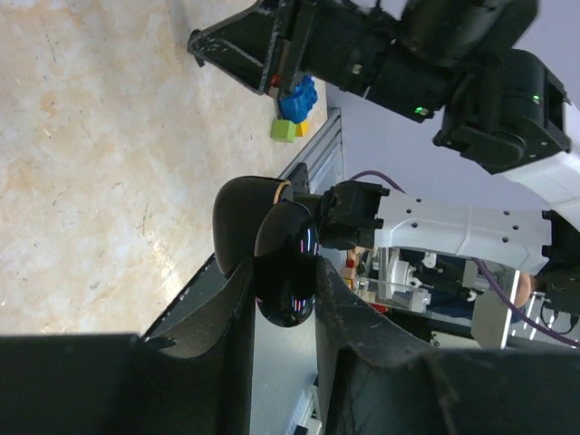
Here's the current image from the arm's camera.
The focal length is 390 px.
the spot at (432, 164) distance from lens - 78.6 cm
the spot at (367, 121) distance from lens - 79.1 cm
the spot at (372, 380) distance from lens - 5.0 cm
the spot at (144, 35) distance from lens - 30.6 cm
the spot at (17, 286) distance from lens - 23.9 cm
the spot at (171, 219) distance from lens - 36.6 cm
